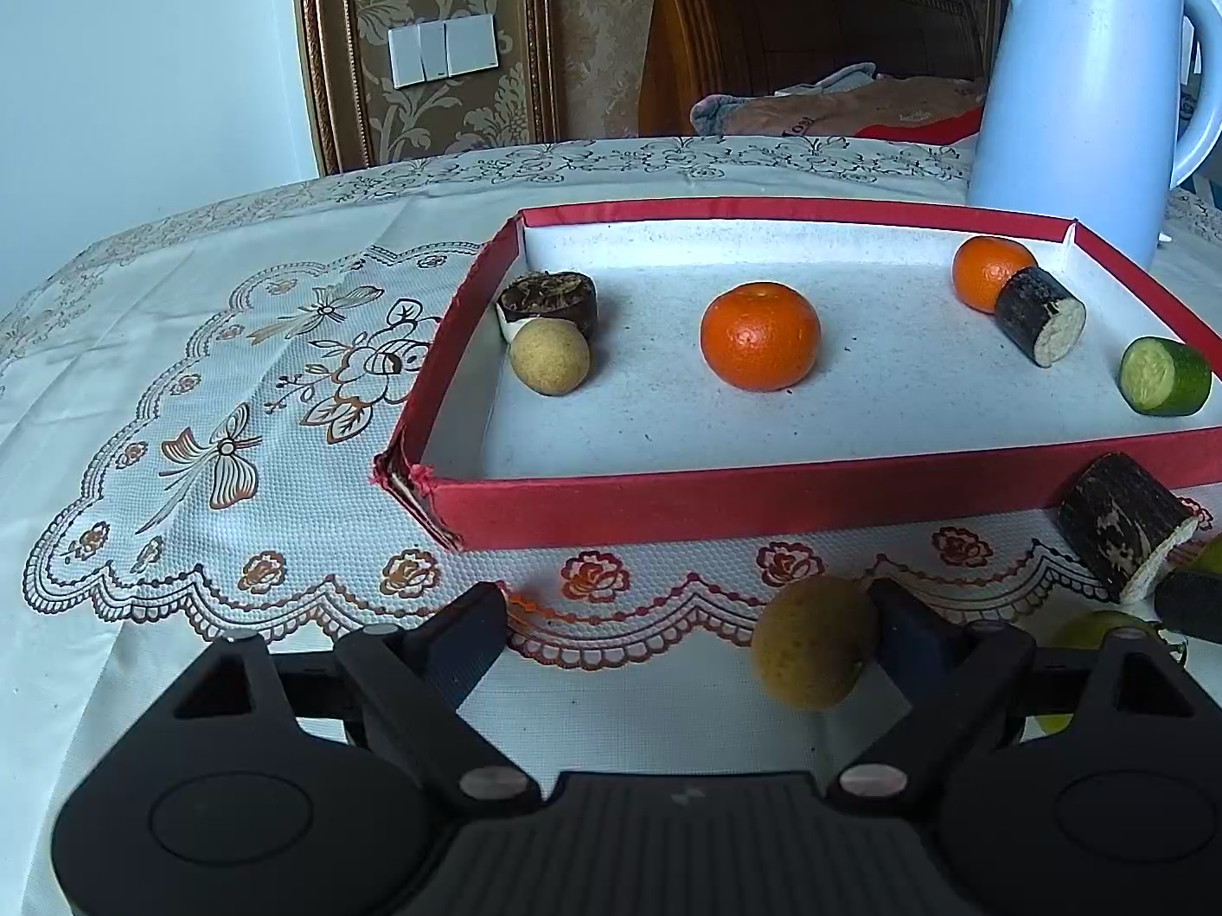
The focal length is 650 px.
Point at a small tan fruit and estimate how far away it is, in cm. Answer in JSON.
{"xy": [550, 355], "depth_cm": 21.9}
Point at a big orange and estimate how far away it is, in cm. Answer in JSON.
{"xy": [761, 336], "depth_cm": 21.9}
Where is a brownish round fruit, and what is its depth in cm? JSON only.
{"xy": [814, 640], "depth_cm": 12.4}
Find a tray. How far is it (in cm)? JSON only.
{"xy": [919, 413], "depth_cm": 22.5}
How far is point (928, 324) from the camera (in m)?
0.276
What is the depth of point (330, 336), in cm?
28.0
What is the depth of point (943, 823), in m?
0.051
